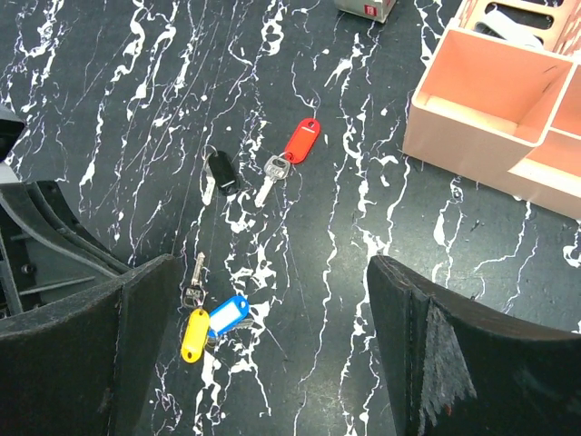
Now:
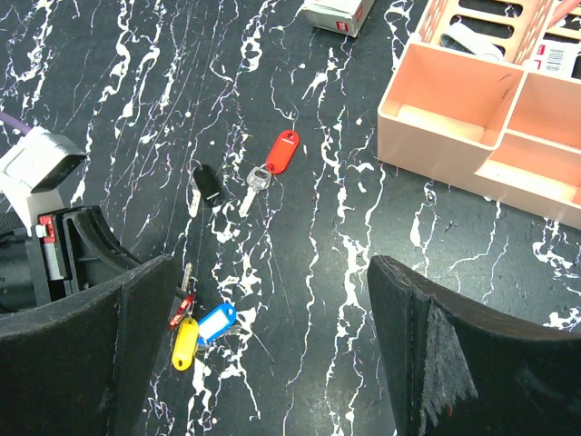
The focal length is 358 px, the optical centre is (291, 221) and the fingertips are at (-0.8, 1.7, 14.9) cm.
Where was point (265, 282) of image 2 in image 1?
[280, 275]
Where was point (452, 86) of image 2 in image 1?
[489, 78]
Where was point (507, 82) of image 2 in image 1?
[551, 74]
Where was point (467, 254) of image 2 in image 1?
[494, 255]
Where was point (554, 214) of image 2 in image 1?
out of view
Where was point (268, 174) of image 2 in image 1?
[287, 163]
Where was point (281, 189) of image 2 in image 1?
[300, 179]
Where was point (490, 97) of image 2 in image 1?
[529, 91]
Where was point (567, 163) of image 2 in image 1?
out of view
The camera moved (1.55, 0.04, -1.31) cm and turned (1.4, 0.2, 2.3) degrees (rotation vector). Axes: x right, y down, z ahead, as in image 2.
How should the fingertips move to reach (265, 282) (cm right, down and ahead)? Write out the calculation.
In image 1: (280, 275)
Lens distortion: small
With the camera's turn undone = (280, 275) rotated by (-1.4, -0.2, -2.3) degrees = (281, 284)
Disparity in x = 281 - 265 = 16 px
Pixels from centre = 281 - 291 = -10 px
Depth = (focal length * move right - pixels from centre * move ahead) / disparity = (358 * 1.55 - (-10) * (-1.31)) / 16 = (554.9 - 13.1) / 16 = 541.8 / 16 = 33.9 cm
Right of the camera = (x - centre x) * depth / focal length = (265 - 291) * 33.9 / 358 = -2.5 cm
Down from the camera = (y - centre y) * depth / focal length = (282 - 221) * 33.9 / 358 = 5.8 cm
Offset = (right, down, depth) - fingertips = (-2.5, 5.8, 33.9) - (-0.8, 1.7, 14.9) = (-1.7, 4.1, 19.0) cm
If I closed now, would that point be between the fingertips? no
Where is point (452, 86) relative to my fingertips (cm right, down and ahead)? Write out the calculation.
In image 1: (489, 78)
Lens distortion: small
With the camera's turn undone = (489, 78) rotated by (-1.4, -0.2, -2.3) degrees = (480, 81)
Disparity in x = 480 - 452 = 28 px
Pixels from centre = 480 - 291 = 189 px
Depth = (focal length * move right - pixels from centre * move ahead) / disparity = (358 * 1.55 - 189 * (-1.31)) / 28 = (554.9 - (-247.59)) / 28 = 802.49 / 28 = 28.7 cm
Right of the camera ~ 13.1 cm
Down from the camera ~ -10.9 cm
Offset = (right, down, depth) - fingertips = (13.1, -10.9, 28.7) - (-0.8, 1.7, 14.9) = (13.9, -12.6, 13.8) cm
If I closed now, would that point be between the fingertips? no
